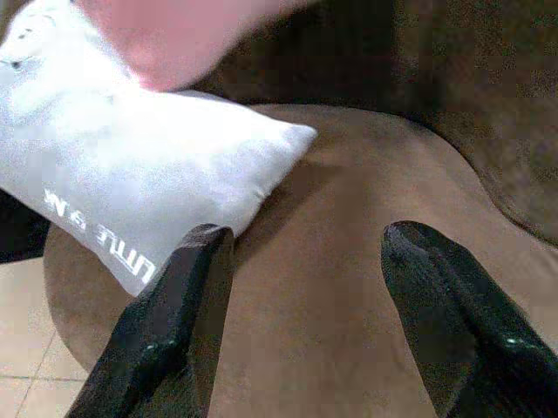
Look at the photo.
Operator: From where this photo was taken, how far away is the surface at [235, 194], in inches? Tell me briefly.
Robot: From the lens, the surface at [235, 194] is about 12.9 inches away.
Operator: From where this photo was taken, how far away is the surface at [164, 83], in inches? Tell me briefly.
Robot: From the lens, the surface at [164, 83] is about 14.7 inches away.
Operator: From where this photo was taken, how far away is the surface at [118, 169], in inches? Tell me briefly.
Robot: From the lens, the surface at [118, 169] is about 12.9 inches away.
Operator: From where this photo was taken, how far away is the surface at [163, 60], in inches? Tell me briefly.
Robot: From the lens, the surface at [163, 60] is about 14.3 inches away.
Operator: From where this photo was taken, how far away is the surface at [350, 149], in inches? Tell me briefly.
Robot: From the lens, the surface at [350, 149] is about 19.4 inches away.
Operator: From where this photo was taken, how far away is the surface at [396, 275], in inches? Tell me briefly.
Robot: From the lens, the surface at [396, 275] is about 3.7 inches away.
